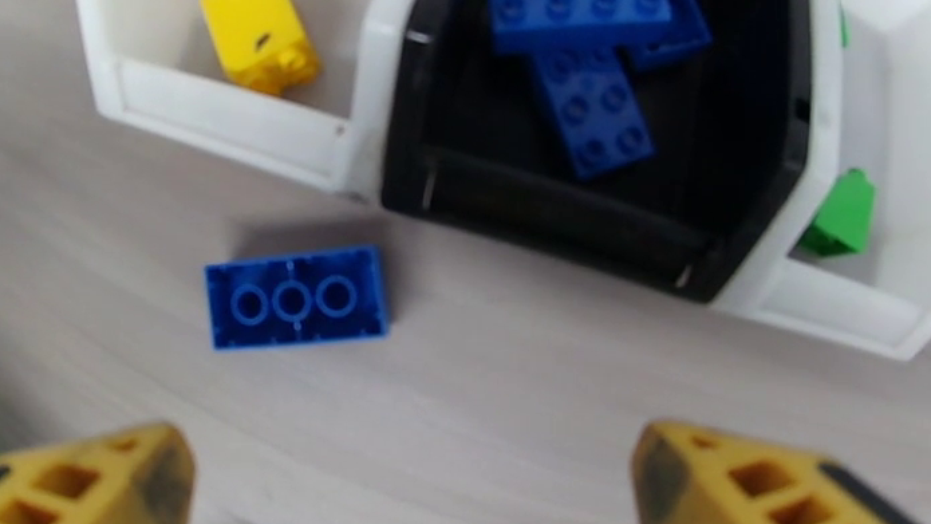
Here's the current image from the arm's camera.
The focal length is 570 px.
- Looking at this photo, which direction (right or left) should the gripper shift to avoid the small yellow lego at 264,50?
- right
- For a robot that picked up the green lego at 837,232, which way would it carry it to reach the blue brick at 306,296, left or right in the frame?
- left
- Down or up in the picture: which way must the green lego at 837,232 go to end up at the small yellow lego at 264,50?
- up
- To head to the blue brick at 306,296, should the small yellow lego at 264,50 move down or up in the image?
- down
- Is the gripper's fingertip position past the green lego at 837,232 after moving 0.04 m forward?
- no
